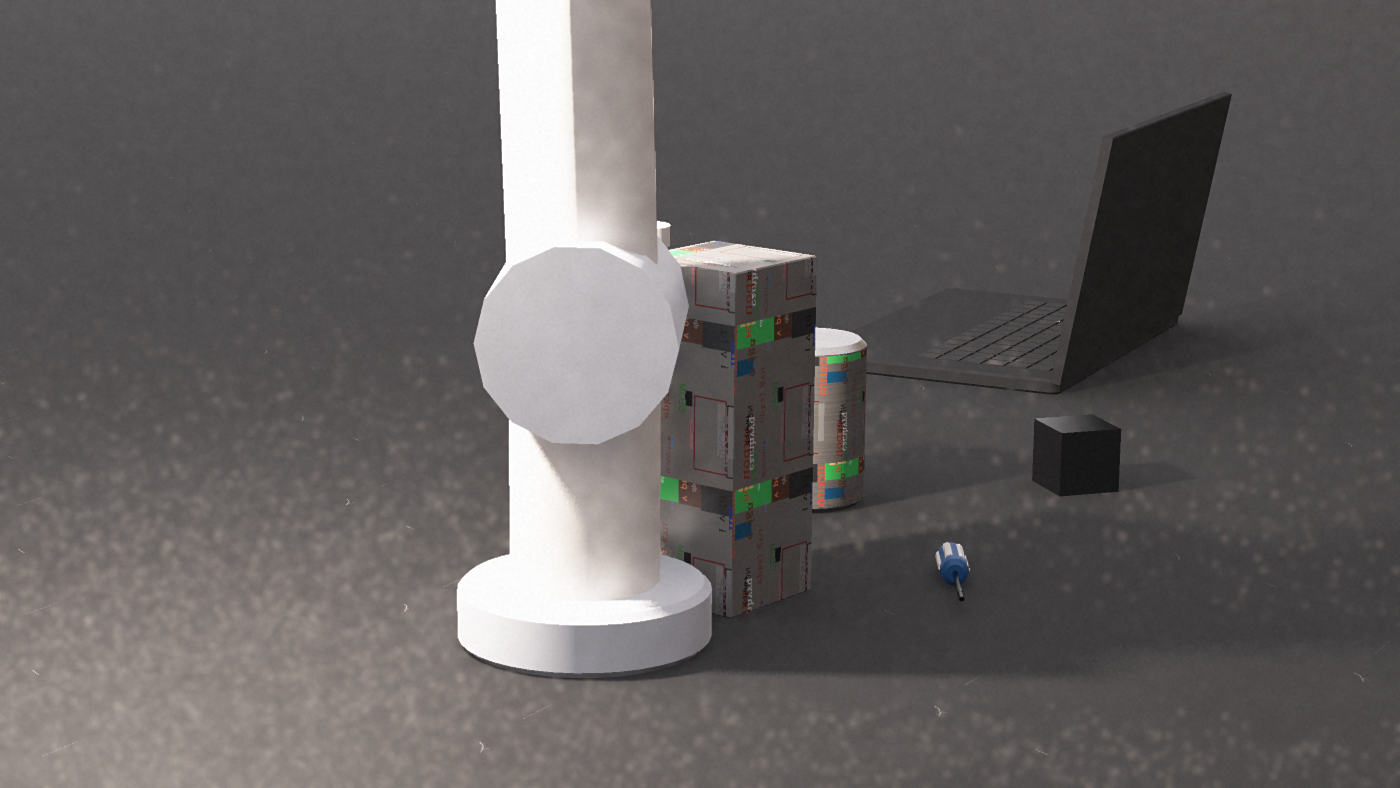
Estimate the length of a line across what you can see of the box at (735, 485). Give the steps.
Real size ≈ 21.4 cm
Edges: (733, 616), (740, 245)
Size in the image = √((740 − 733)² + (616 − 245)²) = 371 px
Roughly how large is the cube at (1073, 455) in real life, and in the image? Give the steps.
Real size ≈ 5.8 cm
Edges: (1033, 455), (1119, 455)
Size in the image = 1119 − 1033 = 86 px
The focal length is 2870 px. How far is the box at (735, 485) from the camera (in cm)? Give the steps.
Depth = focal length × real size ÷ size in the image = 2870 × 21.4 ÷ 371 = 165.5 cm
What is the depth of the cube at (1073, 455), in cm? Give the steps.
Depth = focal length × real size ÷ size in the image = 2870 × 5.8 ÷ 86 = 193.6 cm
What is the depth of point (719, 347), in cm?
161.7
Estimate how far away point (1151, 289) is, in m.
2.375
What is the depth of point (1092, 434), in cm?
191.7
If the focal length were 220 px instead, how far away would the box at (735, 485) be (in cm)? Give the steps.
Depth = focal length × real size ÷ size in the image = 220 × 21.4 ÷ 371 = 12.7 cm
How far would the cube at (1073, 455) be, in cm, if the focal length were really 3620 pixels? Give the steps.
Depth = focal length × real size ÷ size in the image = 3620 × 5.8 ÷ 86 = 244.1 cm
